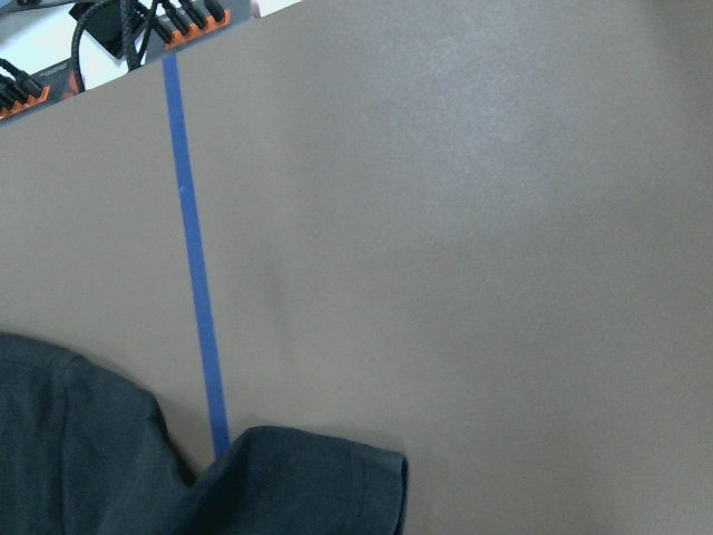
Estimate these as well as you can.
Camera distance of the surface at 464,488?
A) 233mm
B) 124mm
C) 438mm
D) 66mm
A) 233mm
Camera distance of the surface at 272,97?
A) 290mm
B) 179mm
A) 290mm
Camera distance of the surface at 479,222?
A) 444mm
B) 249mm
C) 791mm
B) 249mm
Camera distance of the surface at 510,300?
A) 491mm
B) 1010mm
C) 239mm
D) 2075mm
C) 239mm
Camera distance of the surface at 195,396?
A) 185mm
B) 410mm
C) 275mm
C) 275mm
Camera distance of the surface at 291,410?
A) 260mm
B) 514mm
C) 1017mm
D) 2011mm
A) 260mm
